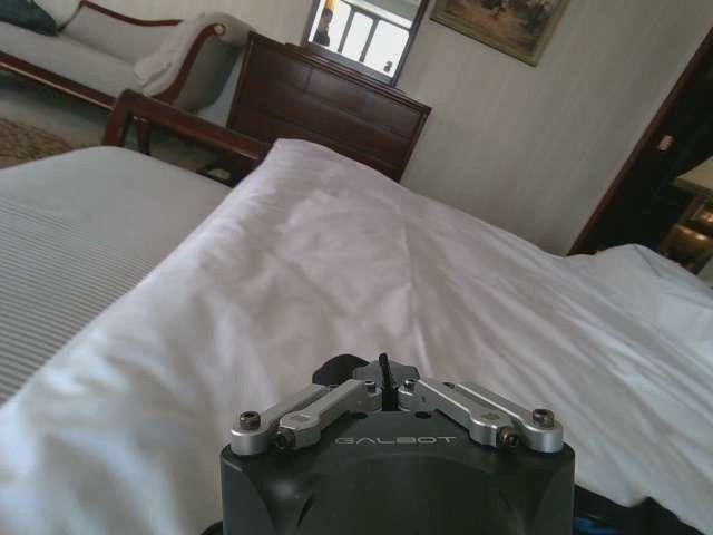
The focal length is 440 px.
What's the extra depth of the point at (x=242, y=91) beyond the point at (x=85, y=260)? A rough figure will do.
The depth of the point at (x=242, y=91) minus the depth of the point at (x=85, y=260) comes out to 195 cm.
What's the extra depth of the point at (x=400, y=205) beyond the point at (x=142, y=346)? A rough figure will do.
The depth of the point at (x=400, y=205) minus the depth of the point at (x=142, y=346) comes out to 76 cm.
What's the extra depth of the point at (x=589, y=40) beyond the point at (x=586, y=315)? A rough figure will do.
The depth of the point at (x=589, y=40) minus the depth of the point at (x=586, y=315) comes out to 207 cm.
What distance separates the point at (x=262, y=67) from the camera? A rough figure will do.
The point at (x=262, y=67) appears at a camera distance of 261 cm.
